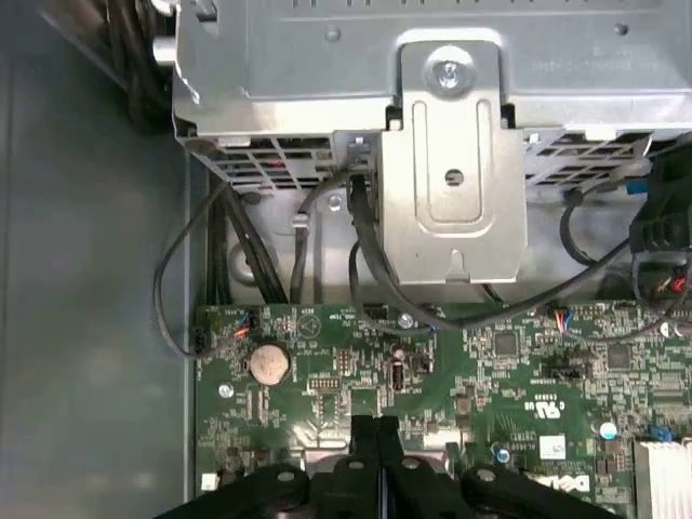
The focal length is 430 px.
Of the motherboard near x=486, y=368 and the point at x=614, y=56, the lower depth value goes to the point at x=614, y=56.
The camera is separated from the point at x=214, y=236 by two hundred forty-one millimetres.
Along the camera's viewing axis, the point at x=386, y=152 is one hundred forty-six millimetres out.
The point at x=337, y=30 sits one hundred forty-nine millimetres from the camera.
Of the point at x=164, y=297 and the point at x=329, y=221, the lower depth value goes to the point at x=164, y=297.
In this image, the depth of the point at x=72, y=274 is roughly one hundred thirty-one millimetres.
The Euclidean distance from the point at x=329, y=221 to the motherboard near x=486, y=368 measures one hundred fifteen millimetres.
